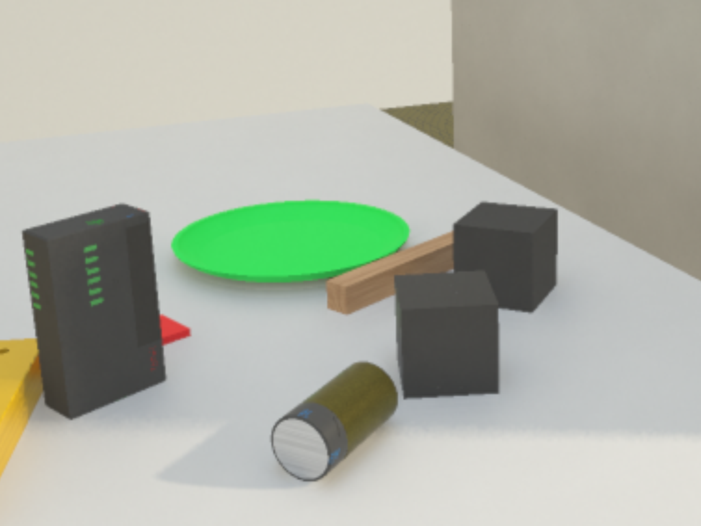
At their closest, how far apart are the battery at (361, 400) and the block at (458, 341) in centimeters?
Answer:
2 centimeters.
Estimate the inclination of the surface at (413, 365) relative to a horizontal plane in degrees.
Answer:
89 deg.
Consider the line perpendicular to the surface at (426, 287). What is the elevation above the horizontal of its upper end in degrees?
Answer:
90 deg.
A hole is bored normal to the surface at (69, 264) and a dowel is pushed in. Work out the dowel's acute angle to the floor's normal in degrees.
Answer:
90 deg.
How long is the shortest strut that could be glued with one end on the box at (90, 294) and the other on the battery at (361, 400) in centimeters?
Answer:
9 centimeters.
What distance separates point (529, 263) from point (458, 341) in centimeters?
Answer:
10 centimeters.
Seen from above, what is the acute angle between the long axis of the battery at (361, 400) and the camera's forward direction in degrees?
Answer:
32 deg.
